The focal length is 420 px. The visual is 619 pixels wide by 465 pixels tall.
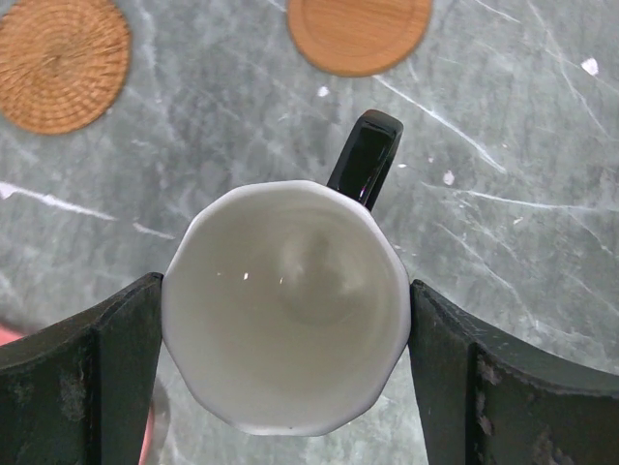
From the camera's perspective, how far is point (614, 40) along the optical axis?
24.8cm

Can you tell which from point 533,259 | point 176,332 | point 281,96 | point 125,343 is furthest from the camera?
point 281,96

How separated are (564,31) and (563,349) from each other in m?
0.188

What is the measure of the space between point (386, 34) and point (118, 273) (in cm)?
22.7

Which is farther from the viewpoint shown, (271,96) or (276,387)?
(271,96)

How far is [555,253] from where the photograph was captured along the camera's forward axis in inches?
9.45

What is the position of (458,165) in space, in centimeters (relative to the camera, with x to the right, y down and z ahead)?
(9.0, -4.0, 25.1)

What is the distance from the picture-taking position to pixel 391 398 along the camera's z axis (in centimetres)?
24.2

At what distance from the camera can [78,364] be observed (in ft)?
0.279

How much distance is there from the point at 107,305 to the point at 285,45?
217 mm

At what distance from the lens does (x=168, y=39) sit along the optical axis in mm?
281

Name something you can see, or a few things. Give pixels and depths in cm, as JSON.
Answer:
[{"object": "orange coaster", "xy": [361, 33], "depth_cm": 26.0}]

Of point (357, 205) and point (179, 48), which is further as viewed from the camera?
point (179, 48)

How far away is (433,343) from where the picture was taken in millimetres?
116

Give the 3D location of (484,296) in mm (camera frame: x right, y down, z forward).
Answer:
(101, 37, 242)

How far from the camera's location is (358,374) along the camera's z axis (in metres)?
0.133

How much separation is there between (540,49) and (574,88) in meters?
0.031

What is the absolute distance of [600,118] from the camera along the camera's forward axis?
0.244 meters
